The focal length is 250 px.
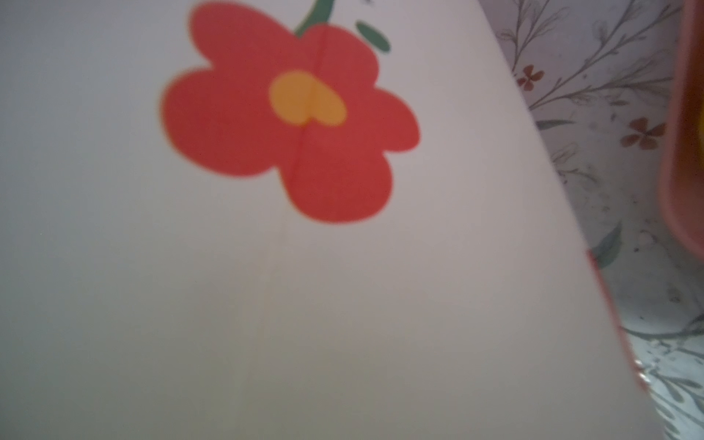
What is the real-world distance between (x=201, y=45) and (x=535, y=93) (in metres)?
0.173

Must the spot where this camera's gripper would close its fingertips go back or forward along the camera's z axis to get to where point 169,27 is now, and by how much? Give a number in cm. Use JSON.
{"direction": "back", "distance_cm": 2.9}

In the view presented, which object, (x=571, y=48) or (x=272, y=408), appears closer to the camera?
(x=272, y=408)

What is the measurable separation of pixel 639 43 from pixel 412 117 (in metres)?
0.128

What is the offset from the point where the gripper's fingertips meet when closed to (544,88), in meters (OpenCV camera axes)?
(0.115, -0.119, 0.049)

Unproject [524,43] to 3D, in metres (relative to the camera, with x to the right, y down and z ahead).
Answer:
(0.108, -0.099, 0.152)

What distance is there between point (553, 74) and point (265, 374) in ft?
0.632

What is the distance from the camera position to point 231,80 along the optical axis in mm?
65

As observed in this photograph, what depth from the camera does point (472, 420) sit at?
0.062 metres

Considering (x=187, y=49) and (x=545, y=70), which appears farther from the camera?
(x=545, y=70)

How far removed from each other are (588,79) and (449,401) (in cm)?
16.2

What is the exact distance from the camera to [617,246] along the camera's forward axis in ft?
0.393

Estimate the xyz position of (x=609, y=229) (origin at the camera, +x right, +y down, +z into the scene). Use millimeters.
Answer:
(129, 7, 122)

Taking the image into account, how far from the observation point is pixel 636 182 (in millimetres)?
115

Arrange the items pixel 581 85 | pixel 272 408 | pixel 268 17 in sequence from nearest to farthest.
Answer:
pixel 272 408 < pixel 268 17 < pixel 581 85

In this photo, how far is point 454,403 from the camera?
0.203ft

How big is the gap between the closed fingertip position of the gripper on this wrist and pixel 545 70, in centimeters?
18.0

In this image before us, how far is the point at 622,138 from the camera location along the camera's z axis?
11.8 cm

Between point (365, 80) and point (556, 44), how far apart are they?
0.449 feet

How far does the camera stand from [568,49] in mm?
134

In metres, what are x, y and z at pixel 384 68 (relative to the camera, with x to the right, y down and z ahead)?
(0.011, -0.045, 0.082)

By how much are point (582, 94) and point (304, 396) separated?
7.15 inches

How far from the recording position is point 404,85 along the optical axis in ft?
0.269

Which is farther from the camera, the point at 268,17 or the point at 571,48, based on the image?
the point at 571,48

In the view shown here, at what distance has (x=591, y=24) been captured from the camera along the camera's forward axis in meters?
0.127

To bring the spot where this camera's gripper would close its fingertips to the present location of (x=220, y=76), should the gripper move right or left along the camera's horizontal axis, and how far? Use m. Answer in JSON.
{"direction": "left", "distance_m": 0.033}

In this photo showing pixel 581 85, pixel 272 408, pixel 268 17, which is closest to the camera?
pixel 272 408
